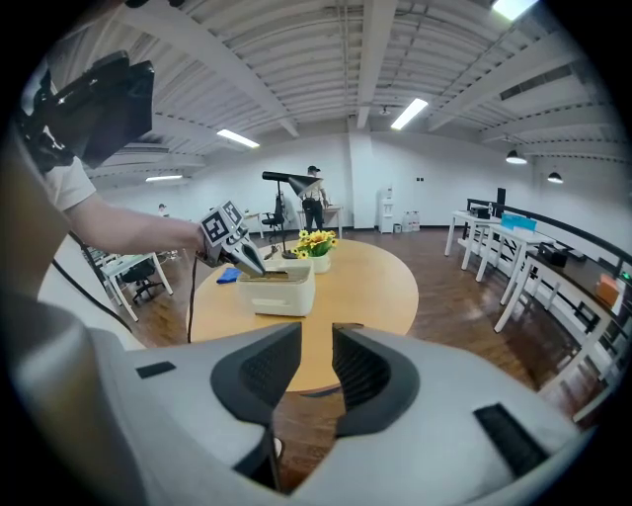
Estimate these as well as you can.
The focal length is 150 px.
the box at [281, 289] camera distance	0.4 m.
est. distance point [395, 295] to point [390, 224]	3.5 m.
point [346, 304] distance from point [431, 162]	4.5 m.
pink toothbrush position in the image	Not in frame.
